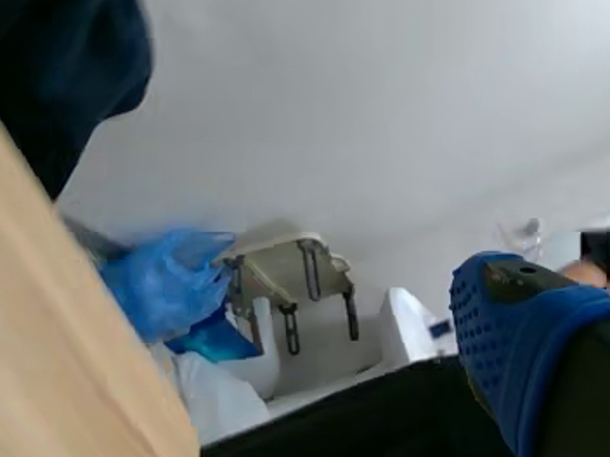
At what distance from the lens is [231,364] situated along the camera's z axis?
235.2 cm

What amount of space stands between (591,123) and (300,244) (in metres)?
0.949

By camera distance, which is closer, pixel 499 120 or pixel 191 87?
pixel 191 87

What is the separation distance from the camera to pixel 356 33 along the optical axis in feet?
4.919

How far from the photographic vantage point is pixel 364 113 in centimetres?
176.4

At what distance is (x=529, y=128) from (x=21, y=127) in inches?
65.98

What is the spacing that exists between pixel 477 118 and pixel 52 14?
150.1 centimetres

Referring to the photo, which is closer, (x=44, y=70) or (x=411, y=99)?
(x=44, y=70)

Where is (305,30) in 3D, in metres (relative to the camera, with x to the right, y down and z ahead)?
(0.001, -0.420, 1.454)

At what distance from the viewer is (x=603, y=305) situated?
0.095 meters

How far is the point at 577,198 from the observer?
7.368ft

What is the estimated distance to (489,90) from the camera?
1798 mm

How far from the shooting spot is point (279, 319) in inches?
100.38

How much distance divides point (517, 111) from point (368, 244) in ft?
2.443

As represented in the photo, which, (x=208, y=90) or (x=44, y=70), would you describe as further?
(x=208, y=90)

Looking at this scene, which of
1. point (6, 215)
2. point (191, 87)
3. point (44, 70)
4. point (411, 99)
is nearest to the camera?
point (6, 215)

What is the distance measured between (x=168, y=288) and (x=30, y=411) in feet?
5.272

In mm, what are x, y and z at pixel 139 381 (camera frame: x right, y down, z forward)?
(-129, 120, 520)

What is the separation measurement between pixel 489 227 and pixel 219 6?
1.349 metres

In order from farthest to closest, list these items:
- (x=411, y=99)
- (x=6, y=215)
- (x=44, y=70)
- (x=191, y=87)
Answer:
(x=411, y=99), (x=191, y=87), (x=44, y=70), (x=6, y=215)

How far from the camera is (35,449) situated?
389 millimetres

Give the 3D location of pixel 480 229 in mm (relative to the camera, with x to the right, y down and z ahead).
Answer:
(602, 4, 2349)

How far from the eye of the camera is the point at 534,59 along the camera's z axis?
5.638ft
